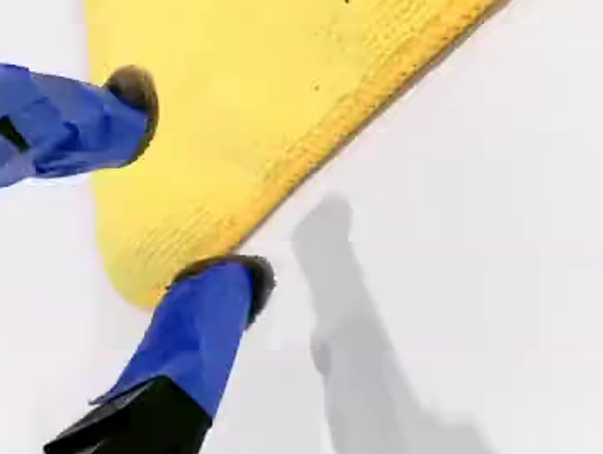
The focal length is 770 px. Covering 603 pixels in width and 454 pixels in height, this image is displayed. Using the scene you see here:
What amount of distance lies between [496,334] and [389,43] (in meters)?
0.07

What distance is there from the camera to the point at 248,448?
0.20m

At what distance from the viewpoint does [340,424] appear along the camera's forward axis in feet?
0.57

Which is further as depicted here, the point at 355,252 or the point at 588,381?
the point at 355,252

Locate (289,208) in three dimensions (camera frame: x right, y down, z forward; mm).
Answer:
(-3, -5, 197)

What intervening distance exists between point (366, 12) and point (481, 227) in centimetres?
5.7

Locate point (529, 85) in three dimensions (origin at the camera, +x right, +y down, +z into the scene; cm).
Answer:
(4.3, -2.6, 14.3)

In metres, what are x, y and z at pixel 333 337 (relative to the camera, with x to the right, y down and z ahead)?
(0.007, 0.025, 0.178)

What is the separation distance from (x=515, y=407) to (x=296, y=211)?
77 millimetres

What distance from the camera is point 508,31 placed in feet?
0.48

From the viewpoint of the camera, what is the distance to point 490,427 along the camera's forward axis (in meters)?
0.14

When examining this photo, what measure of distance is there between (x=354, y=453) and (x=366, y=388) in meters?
0.01

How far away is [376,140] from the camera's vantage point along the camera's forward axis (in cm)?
17.5

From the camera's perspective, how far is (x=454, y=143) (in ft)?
0.51

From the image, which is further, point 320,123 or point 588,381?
point 320,123

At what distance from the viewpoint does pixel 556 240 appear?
0.14m

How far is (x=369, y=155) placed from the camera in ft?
0.58

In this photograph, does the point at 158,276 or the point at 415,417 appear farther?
the point at 158,276

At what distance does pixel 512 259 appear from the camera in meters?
0.14

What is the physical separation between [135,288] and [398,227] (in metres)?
0.11

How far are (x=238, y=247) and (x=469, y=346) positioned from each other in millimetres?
82
